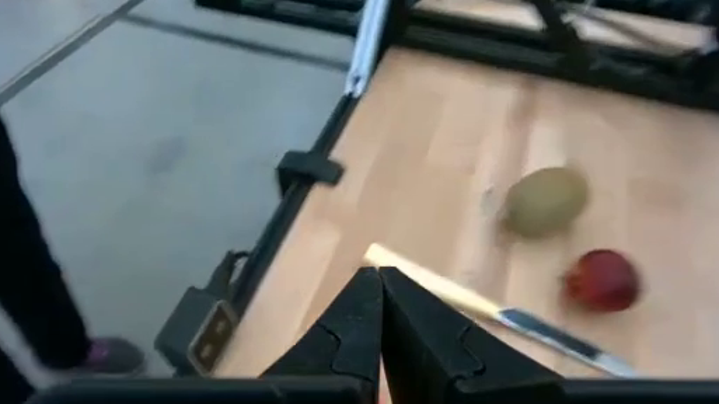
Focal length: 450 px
[request] If the image is split into two equal columns numbered 0 and 1 from the left, which holds the fruit located at <601, 281>, column 1 or column 0?
[reply] column 1
[request] Would a gripper entering from the left border of the photo reach the kiwi located at <545, 202> sooner than one entering from the right border?
[reply] no
